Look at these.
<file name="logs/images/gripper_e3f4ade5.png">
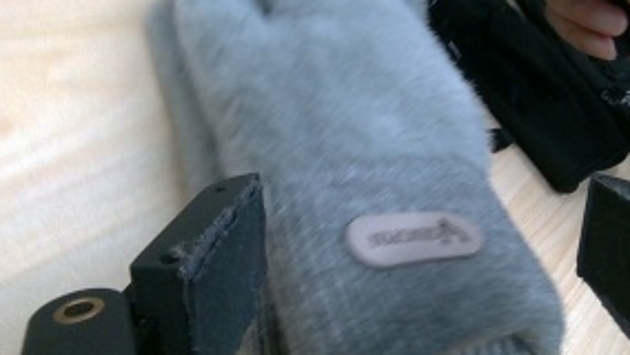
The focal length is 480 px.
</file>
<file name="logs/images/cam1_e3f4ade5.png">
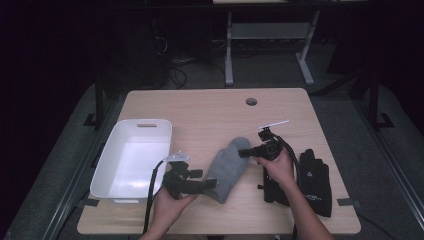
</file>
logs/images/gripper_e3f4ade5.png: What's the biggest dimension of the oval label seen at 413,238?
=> 3.5 cm
